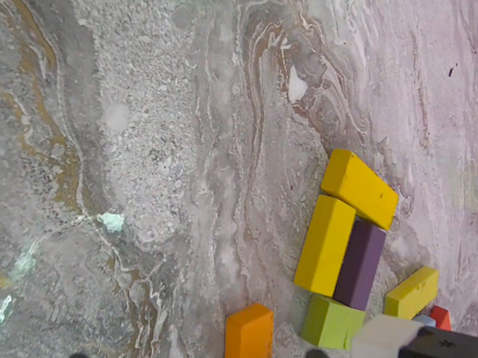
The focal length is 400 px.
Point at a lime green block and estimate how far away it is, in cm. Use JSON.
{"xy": [331, 321], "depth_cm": 28.3}
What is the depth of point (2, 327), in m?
0.151
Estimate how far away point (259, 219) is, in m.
0.241
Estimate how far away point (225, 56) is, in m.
0.207
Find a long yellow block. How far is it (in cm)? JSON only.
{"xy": [326, 244], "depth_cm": 26.6}
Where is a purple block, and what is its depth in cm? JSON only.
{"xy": [359, 265], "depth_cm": 30.4}
